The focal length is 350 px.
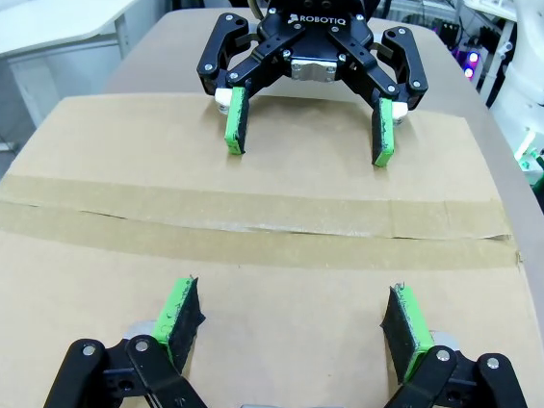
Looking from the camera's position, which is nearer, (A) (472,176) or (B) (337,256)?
(B) (337,256)

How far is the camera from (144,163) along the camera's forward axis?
206 mm

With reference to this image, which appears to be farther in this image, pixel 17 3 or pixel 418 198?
pixel 17 3

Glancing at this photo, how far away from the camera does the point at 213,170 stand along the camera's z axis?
0.20 m

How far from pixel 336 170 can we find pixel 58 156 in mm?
187

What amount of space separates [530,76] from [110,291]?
65.2 cm

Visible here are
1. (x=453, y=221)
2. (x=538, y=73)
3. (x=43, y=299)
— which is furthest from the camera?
(x=538, y=73)

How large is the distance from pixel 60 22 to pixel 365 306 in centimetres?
102.0

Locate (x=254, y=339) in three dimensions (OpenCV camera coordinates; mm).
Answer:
(-7, 56, 138)

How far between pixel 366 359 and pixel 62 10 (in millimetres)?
1198

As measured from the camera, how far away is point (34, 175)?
0.659ft

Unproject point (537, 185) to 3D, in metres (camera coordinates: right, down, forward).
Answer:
(0.461, -0.033, 0.484)

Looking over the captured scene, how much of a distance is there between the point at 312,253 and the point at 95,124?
0.600ft

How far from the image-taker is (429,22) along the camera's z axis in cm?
135.2

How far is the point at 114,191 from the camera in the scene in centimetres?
19.2

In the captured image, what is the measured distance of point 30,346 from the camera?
12.7 centimetres

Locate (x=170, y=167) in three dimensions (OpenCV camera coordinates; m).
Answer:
(-0.061, -0.022, 0.203)

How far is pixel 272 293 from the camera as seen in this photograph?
0.499 ft

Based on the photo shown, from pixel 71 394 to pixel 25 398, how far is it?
0.09 meters

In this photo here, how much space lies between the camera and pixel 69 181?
19.7cm

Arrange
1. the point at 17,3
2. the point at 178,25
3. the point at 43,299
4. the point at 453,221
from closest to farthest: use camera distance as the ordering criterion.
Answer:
the point at 43,299, the point at 453,221, the point at 178,25, the point at 17,3

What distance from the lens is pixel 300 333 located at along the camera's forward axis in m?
0.14

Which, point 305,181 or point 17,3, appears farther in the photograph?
point 17,3
